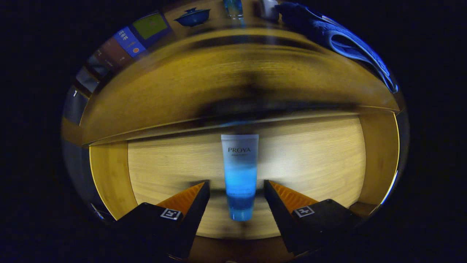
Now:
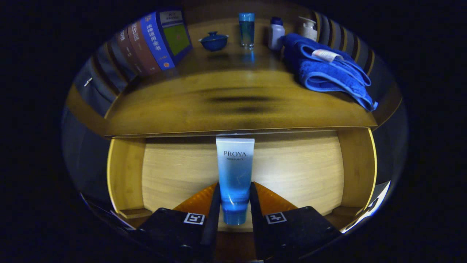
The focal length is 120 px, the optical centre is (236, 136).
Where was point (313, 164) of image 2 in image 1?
[333, 155]
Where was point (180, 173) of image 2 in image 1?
[170, 175]
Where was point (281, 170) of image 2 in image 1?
[297, 165]
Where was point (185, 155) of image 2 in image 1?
[172, 153]
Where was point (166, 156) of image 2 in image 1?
[152, 156]
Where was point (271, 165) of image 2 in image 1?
[284, 159]
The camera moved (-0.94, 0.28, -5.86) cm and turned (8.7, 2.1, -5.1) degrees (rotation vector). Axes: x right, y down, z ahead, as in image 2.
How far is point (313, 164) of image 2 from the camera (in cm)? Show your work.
In image 1: (333, 155)
Lens distortion: too large to triangulate
Depth by eye ≈ 19.4 cm
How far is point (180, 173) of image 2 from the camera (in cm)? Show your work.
In image 1: (170, 175)
Lens distortion: too large to triangulate
Depth by eye ≈ 19.8 cm
